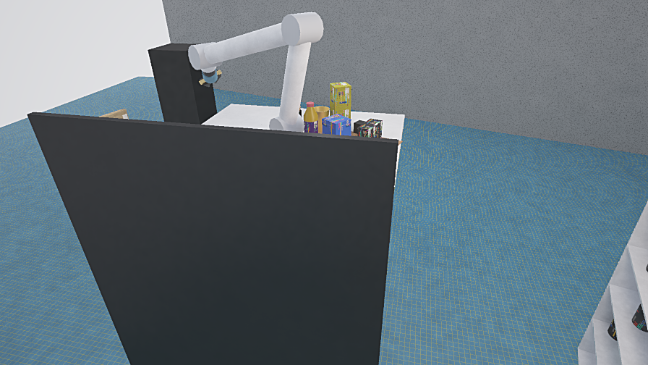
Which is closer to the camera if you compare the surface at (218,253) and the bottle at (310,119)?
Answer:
the surface at (218,253)
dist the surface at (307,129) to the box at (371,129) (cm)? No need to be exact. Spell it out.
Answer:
twenty-six centimetres
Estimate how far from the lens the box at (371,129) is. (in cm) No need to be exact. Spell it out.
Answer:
one hundred fifty centimetres
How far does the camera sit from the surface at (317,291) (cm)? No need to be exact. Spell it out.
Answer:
one hundred six centimetres
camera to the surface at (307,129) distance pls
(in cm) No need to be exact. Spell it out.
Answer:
one hundred fifty-three centimetres
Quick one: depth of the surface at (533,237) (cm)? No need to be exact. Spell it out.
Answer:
two hundred fifty-one centimetres
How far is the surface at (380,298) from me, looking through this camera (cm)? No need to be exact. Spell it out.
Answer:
one hundred one centimetres
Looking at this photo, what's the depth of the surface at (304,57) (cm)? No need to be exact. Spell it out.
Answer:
one hundred twenty centimetres
